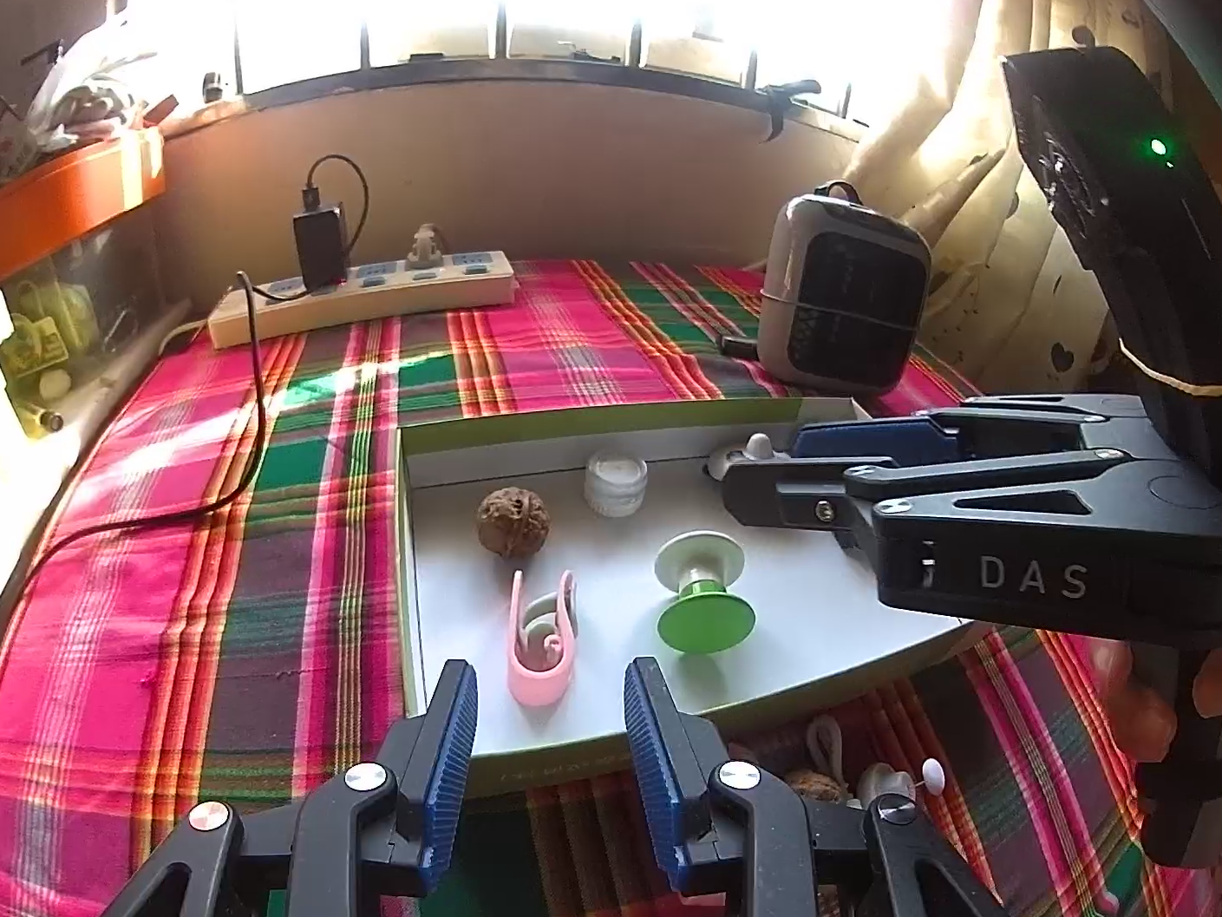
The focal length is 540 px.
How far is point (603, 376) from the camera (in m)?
0.32
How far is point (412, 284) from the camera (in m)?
0.37
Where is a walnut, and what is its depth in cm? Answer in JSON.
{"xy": [512, 520], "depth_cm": 19.6}
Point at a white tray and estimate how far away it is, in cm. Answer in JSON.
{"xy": [808, 642], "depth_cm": 18.9}
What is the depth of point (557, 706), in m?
0.17
